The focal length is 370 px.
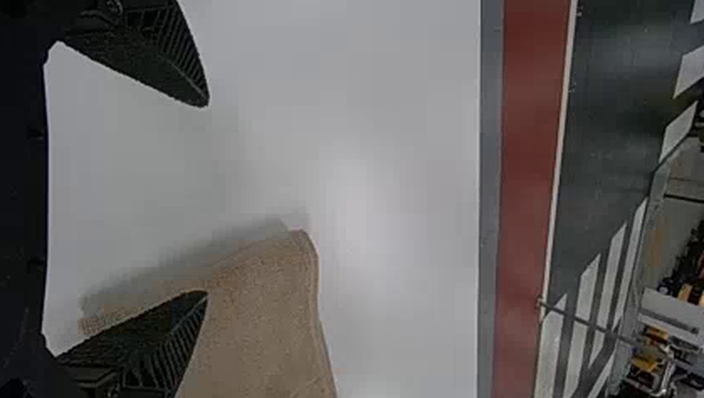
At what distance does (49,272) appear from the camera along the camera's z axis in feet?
0.751

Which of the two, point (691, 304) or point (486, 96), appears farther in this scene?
point (691, 304)

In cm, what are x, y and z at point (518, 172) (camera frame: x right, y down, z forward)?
(111.4, -18.1, 242.5)

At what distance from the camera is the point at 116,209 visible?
24.5 cm

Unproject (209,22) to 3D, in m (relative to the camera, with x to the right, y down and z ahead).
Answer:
(-0.101, -0.124, 0.255)

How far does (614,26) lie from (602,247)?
242.8cm

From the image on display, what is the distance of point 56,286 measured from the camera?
0.761 feet

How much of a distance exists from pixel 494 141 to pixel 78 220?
219.8 cm

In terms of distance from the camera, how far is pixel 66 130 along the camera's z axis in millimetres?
217

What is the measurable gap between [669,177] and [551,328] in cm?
373.3

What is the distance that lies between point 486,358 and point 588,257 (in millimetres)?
1989

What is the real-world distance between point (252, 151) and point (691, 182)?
795.0cm

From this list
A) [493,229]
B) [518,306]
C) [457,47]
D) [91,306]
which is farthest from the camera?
[518,306]

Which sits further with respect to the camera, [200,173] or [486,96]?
[486,96]

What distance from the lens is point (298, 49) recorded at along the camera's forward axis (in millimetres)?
304

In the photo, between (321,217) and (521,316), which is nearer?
(321,217)

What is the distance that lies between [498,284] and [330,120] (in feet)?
8.498

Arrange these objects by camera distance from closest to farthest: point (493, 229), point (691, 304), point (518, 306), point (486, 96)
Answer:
1. point (486, 96)
2. point (493, 229)
3. point (518, 306)
4. point (691, 304)

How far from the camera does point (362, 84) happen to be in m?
0.357

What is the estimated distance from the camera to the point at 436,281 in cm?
52.6

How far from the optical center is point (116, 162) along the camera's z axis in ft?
0.782

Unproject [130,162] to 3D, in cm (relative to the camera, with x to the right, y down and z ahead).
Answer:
(-14.9, -2.5, 24.3)

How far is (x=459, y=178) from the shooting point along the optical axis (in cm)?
50.4
